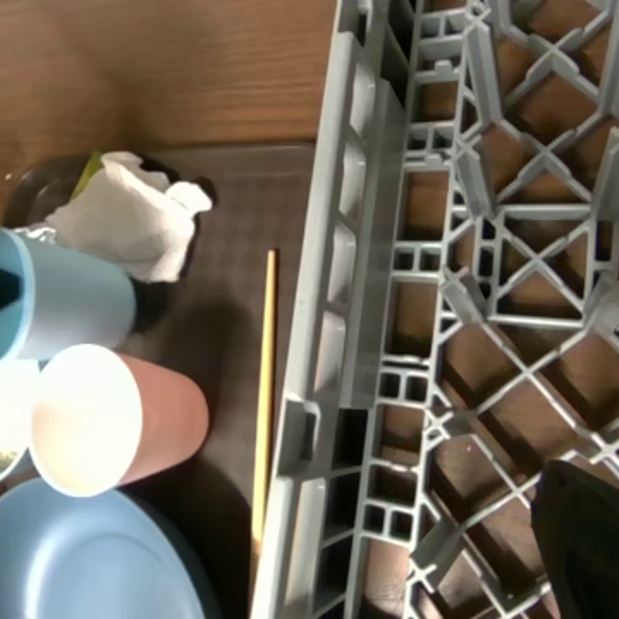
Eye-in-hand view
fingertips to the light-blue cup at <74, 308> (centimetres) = 25
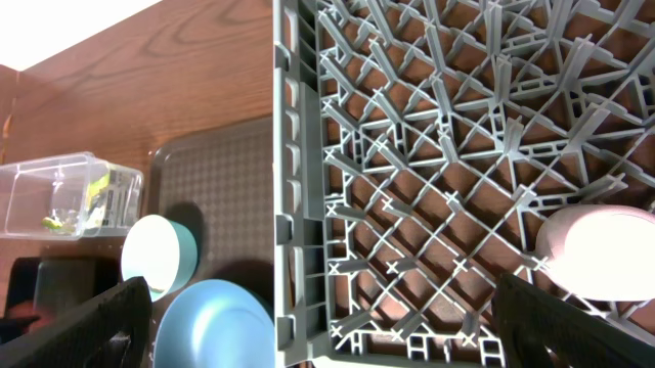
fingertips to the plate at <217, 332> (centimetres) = 41
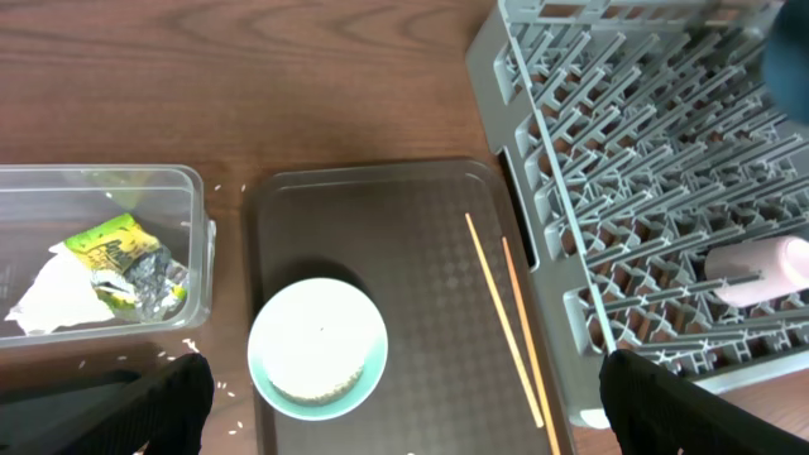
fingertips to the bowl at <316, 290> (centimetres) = 30
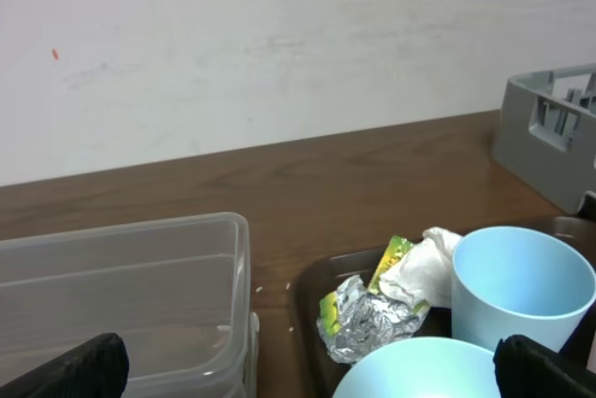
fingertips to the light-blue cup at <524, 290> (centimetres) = 21
